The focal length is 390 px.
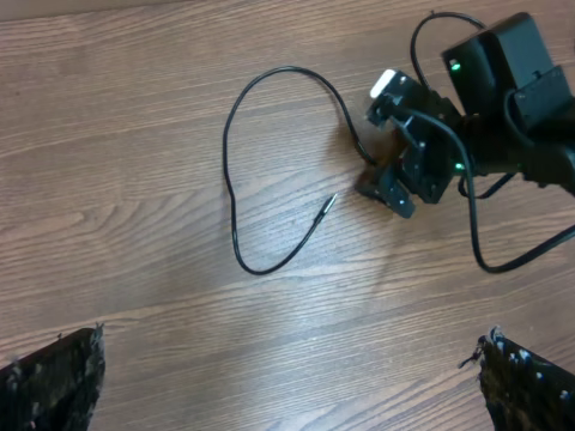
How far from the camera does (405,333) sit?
0.478 metres

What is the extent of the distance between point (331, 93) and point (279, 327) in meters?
0.308

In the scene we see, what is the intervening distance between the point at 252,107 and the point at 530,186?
1.299ft

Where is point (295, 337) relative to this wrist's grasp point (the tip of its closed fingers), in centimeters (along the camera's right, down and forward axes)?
(0.8, 11.1, 36.8)

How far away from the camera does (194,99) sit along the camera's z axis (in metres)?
0.497

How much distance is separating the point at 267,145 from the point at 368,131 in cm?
13.6

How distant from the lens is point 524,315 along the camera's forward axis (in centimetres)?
49.8

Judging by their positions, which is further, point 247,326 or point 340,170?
point 340,170

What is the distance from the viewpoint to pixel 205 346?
17.74 inches

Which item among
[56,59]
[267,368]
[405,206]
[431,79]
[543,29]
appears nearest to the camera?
[405,206]

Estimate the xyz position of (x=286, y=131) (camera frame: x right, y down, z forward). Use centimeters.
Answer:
(0.0, -10.9, 50.3)

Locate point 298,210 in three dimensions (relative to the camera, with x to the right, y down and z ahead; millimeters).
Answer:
(15, -7, 488)

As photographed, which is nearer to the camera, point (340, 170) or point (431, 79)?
point (340, 170)

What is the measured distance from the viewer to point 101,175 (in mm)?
470

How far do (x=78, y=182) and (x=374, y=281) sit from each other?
1.236 ft

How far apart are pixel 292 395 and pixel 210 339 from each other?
11.7 centimetres

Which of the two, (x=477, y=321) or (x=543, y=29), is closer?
(x=477, y=321)

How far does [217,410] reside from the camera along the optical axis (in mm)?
441

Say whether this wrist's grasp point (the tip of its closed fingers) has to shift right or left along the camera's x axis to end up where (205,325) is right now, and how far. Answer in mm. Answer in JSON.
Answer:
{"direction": "left", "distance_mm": 97}

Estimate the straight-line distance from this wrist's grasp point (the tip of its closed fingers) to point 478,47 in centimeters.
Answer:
30.2

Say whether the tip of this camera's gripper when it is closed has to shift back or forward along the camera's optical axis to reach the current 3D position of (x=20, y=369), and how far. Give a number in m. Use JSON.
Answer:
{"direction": "back", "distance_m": 0.023}

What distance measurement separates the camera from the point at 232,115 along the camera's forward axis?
0.497m

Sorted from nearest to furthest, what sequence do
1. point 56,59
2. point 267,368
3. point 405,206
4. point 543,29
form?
point 405,206, point 267,368, point 56,59, point 543,29

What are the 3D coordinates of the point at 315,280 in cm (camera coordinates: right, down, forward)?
(3.5, 8.0, 47.7)

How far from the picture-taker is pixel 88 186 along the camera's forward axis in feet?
1.528

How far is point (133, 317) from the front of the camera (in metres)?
0.447

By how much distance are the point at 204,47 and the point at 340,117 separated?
0.201 metres
